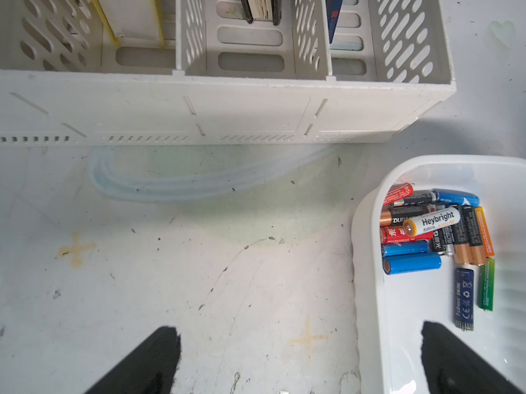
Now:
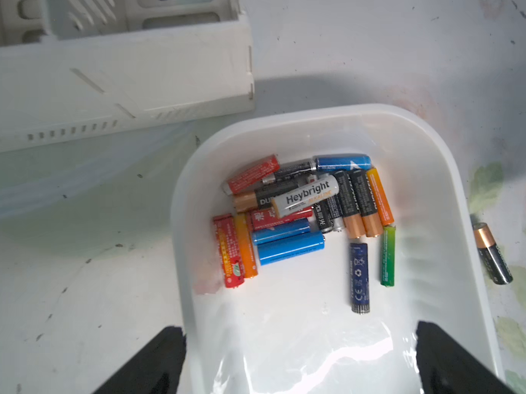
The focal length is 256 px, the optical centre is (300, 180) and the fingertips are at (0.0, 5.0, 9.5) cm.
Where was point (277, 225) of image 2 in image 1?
[403, 242]
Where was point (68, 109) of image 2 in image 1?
[278, 123]
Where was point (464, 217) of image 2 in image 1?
out of view
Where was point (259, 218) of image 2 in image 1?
[392, 233]
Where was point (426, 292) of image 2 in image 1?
[524, 320]
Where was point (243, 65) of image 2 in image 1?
[420, 112]
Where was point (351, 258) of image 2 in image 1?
[458, 280]
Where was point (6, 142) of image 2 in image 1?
[204, 138]
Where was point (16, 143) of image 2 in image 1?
[210, 140]
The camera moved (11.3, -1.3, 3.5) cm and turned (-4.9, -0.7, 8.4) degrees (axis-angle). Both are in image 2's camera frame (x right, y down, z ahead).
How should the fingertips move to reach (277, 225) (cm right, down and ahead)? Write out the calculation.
Same point in image 1: (403, 242)
Lens distortion: small
Without the rotation = (403, 242) rotated by (4.9, 0.7, -8.4) degrees = (411, 204)
Shift in x = 411 - 277 = 134 px
Pixels from centre = 411 - 300 = 111 px
Depth = (focal length × move right - pixels from centre × move ahead) / shift = (256 × 11.3 - 111 × 3.5) / 134 = (2892.8 - 388.5) / 134 = 2504.3 / 134 = 18.7 cm
Right of the camera ≈ -1.7 cm
Down from the camera ≈ 3.1 cm
Offset = (right, down, depth) - fingertips = (-1.7, 3.1, 18.7) - (0.0, 5.0, 9.5) = (-1.7, -1.9, 9.2) cm
Between the fingers? no
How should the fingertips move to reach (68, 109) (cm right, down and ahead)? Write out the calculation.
Same point in image 1: (278, 123)
Lens distortion: small
Without the rotation = (278, 123) rotated by (4.9, 0.7, -8.4) degrees = (271, 103)
Shift in x = 271 - 68 = 203 px
Pixels from centre = 271 - 300 = -29 px
Depth = (focal length × move right - pixels from centre × move ahead) / shift = (256 × 11.3 - (-29) × 3.5) / 203 = (2892.8 - (-101.5)) / 203 = 2994.3 / 203 = 14.8 cm
Right of the camera ≈ -13.4 cm
Down from the camera ≈ -3.8 cm
Offset = (right, down, depth) - fingertips = (-13.4, -3.8, 14.8) - (0.0, 5.0, 9.5) = (-13.4, -8.8, 5.3) cm
Between the fingers? no
